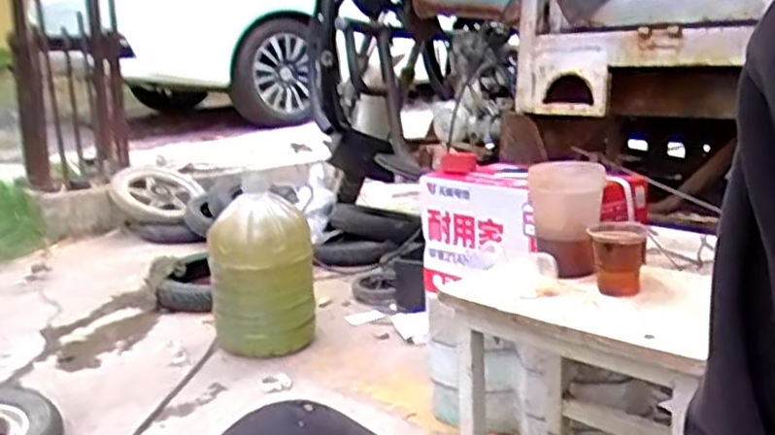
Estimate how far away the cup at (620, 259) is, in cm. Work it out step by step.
Edge pixels: (617, 222), (617, 297)
Real size ≈ 8.6 cm
Apparent size = 297 - 222 = 75 px
Focal length ≈ 730 px
Depth = focal length · real size / apparent size = 730 · 8.6 / 75 = 83.7 cm
